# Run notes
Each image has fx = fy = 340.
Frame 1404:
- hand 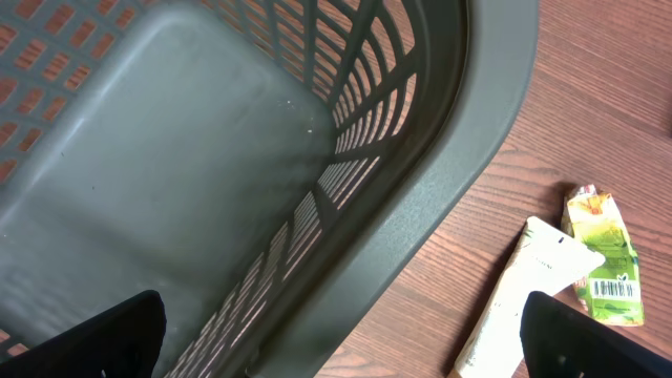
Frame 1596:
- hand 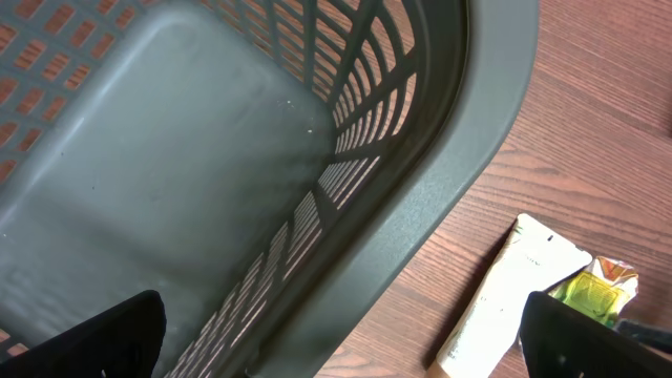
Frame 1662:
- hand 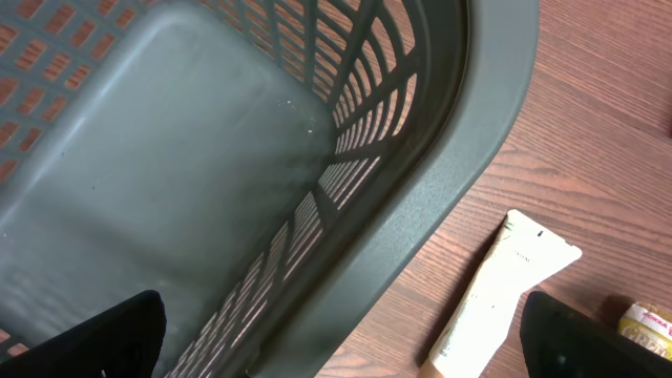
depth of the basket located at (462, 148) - 8.9 centimetres.
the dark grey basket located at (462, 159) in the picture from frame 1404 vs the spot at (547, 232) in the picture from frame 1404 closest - The dark grey basket located at (462, 159) in the picture from frame 1404.
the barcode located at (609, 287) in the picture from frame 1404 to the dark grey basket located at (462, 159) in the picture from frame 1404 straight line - 37.0 centimetres.
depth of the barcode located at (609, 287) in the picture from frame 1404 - 34.5 centimetres.
